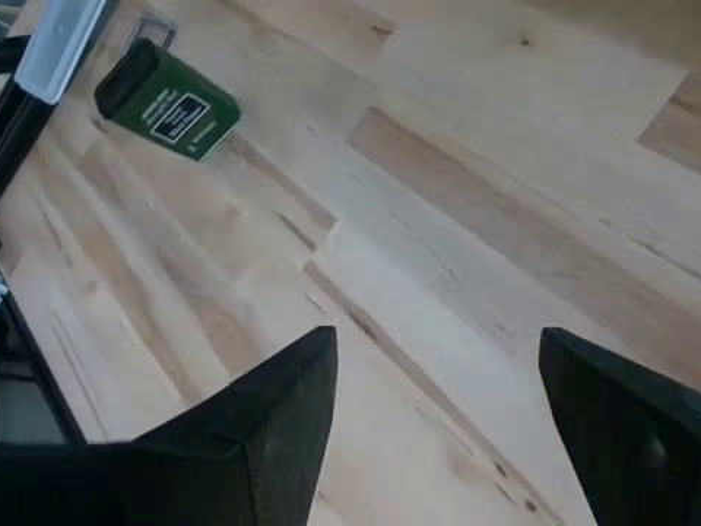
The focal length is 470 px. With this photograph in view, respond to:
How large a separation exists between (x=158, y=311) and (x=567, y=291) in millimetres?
310

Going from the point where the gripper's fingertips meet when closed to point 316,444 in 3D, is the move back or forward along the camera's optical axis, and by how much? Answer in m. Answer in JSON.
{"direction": "back", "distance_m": 0.019}

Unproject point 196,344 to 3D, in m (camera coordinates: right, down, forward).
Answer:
(-0.114, 0.061, 0.367)

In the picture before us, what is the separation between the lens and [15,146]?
55.2 cm

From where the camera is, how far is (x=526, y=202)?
0.842 ft

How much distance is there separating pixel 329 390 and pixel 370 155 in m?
0.242

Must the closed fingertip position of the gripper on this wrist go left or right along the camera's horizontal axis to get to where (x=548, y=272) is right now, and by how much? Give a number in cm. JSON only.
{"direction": "right", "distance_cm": 8.4}

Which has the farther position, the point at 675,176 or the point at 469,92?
the point at 469,92

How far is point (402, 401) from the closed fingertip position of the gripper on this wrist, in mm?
176

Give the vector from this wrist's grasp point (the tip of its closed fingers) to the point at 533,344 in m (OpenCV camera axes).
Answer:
(0.075, 0.024, 0.133)

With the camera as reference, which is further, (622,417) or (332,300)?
(332,300)

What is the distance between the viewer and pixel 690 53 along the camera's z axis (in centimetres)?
22.7

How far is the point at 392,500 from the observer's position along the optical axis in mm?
264

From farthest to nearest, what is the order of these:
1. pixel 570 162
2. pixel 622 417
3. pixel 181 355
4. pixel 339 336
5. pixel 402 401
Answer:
pixel 181 355
pixel 339 336
pixel 402 401
pixel 570 162
pixel 622 417

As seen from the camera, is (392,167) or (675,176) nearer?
(675,176)

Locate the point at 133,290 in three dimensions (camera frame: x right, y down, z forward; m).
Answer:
(-0.181, 0.023, 0.417)

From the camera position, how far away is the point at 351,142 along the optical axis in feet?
1.078

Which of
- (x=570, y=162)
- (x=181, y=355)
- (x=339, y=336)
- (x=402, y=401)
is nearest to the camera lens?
(x=570, y=162)

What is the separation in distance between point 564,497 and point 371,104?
0.263 meters

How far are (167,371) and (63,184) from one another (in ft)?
0.847

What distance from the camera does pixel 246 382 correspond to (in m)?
0.078

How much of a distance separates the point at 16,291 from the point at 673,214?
0.579 meters

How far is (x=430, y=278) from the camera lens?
27.8 cm

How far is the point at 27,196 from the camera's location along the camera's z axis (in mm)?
542

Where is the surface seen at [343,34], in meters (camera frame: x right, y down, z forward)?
(-0.004, -0.169, 0.352)

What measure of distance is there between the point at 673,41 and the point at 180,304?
1.211ft

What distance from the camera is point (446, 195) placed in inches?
11.15
